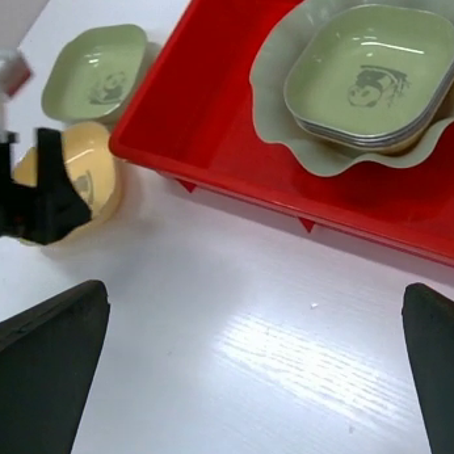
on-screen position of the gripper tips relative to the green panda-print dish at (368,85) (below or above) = below
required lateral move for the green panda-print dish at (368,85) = right
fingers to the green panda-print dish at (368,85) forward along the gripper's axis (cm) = 34.4
